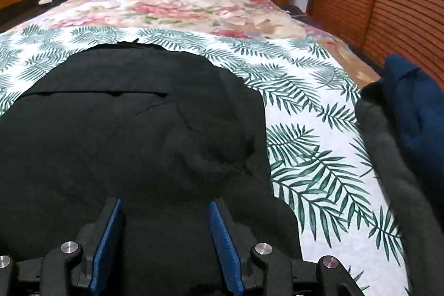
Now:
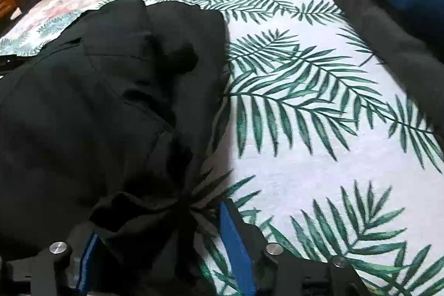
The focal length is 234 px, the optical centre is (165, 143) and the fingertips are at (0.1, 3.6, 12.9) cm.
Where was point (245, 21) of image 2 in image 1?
[279, 108]
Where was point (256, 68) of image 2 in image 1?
[285, 160]
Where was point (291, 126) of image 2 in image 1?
[305, 216]
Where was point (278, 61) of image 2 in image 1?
[301, 157]
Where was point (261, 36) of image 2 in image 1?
[290, 129]
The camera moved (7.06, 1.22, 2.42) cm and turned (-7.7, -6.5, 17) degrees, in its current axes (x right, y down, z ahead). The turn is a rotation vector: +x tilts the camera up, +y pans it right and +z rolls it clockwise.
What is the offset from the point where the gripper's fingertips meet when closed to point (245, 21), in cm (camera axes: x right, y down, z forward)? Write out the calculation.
Match in image 1: (279, 108)
Lens distortion: large, but it has little effect on this depth
Corrected for the turn = (279, 108) rotated by (7.7, 6.5, -17) degrees = (297, 32)
Parallax in x = 297 - 245 = 52 px
Pixels from centre = 297 - 165 = 132 px
Depth = (focal length * move right - pixels from centre * move ahead) / parallax = (234 * 7.06 - 132 * 2.42) / 52 = (1652.04 - 319.44) / 52 = 1332.6 / 52 = 25.6 cm
Right of the camera: about 10.3 cm
Down from the camera: about -15.6 cm
From the fingertips = (right, down, depth) - fingertips = (10.3, -15.6, 25.6) - (0.1, 3.6, 12.9) = (10.2, -19.2, 12.7) cm
Would the fingertips close on that exact spot? no
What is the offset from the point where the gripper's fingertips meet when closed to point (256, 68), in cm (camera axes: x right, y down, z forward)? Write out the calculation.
Match in image 1: (285, 160)
Lens distortion: too large to triangulate
Depth: about 18.8 cm
Right of the camera: about 8.1 cm
Down from the camera: about -6.6 cm
From the fingertips = (right, down, depth) - fingertips = (8.1, -6.6, 18.8) - (0.1, 3.6, 12.9) = (8.0, -10.2, 5.9) cm
Would the fingertips close on that exact spot? no
